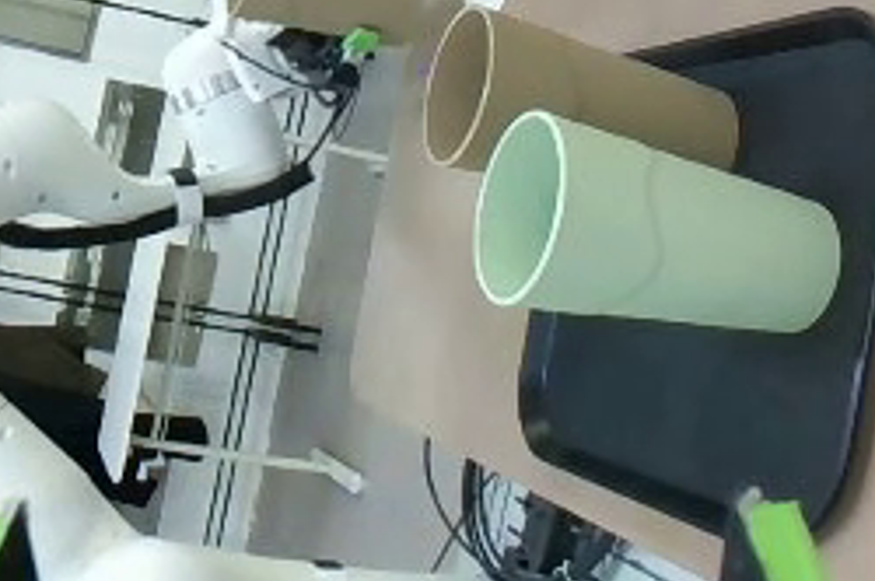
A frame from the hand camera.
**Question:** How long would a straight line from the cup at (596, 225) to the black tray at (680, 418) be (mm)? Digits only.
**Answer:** 211

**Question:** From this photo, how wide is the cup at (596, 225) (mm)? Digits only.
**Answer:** 70

